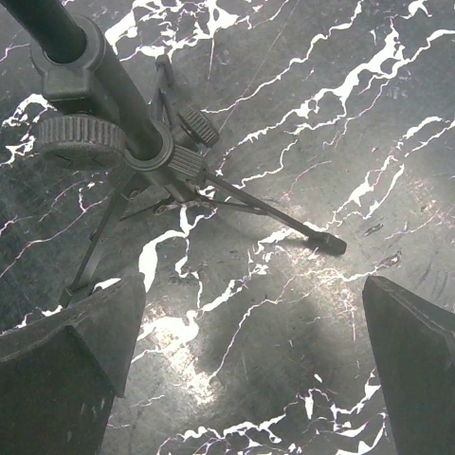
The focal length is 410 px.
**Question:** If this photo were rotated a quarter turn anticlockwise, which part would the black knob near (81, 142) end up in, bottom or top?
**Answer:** bottom

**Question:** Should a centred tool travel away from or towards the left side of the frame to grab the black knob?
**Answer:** towards

